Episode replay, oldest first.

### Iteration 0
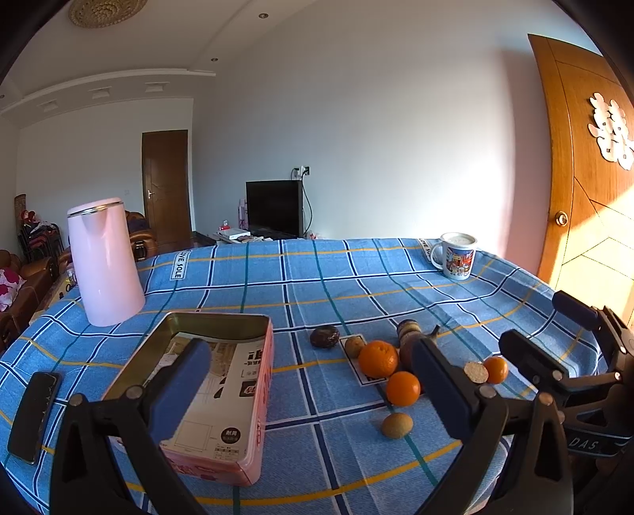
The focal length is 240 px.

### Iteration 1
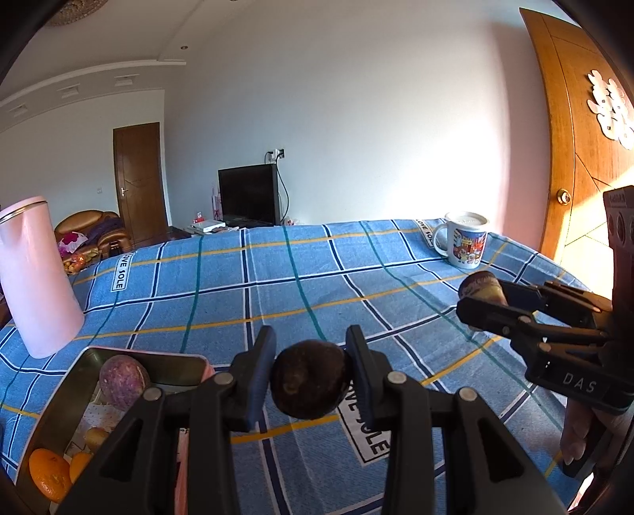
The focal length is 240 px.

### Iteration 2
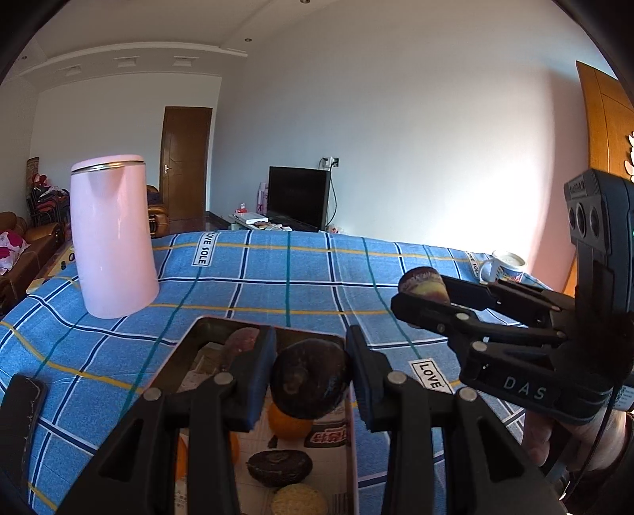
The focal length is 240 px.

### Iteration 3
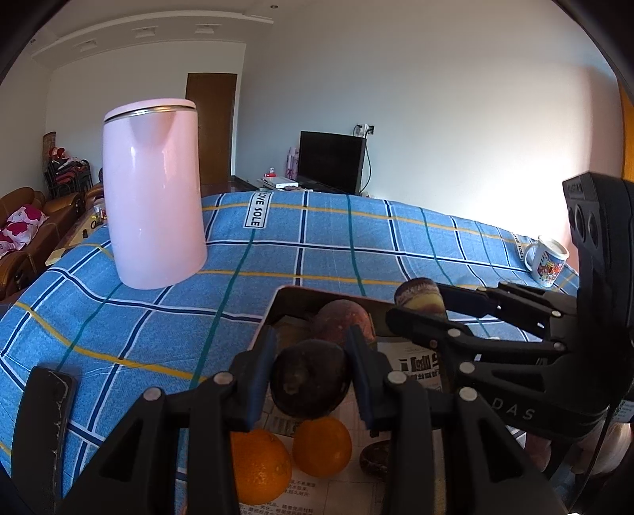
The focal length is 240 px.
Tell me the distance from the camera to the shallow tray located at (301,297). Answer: I'd say 0.21 m.
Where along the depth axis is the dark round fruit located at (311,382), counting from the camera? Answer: Estimated at 0.09 m.
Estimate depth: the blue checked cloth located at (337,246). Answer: Maybe 0.37 m.
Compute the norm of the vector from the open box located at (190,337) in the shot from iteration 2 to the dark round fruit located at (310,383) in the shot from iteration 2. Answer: It's about 0.16 m.
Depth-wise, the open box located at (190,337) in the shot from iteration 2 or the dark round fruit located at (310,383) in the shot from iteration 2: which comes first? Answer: That would be the dark round fruit.
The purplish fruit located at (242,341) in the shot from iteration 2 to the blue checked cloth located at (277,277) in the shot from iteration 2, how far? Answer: It's about 0.21 m.
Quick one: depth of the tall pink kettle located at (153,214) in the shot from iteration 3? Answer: That's 0.22 m.
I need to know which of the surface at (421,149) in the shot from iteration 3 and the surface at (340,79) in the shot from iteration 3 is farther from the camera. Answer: The surface at (340,79) in the shot from iteration 3, I'd say.
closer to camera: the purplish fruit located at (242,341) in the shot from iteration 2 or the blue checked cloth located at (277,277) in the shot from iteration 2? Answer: The purplish fruit, it seems.
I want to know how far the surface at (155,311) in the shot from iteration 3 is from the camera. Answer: Depth: 0.21 m.
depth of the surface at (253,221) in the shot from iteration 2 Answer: Somewhere near 2.14 m.
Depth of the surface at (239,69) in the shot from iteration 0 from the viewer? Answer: Estimated at 2.09 m.
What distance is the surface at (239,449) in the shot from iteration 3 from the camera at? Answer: Looks like 0.09 m.
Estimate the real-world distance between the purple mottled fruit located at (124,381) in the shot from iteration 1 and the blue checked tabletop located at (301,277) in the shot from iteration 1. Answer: Approximately 0.29 m.
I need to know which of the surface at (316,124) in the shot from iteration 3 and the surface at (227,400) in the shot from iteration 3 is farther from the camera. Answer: The more distant is the surface at (316,124) in the shot from iteration 3.
